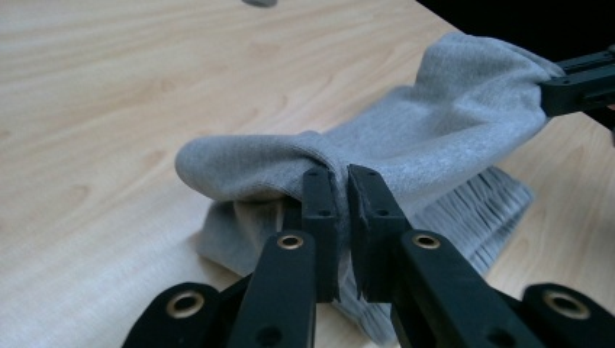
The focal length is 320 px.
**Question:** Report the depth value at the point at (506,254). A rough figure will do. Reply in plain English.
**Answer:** Maybe 24cm.

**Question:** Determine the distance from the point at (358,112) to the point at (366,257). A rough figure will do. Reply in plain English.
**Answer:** About 24cm apart.

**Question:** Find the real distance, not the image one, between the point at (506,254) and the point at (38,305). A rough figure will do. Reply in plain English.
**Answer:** I'd say 30cm.

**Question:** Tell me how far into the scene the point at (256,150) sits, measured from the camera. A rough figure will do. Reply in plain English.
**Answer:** Close to 12cm.

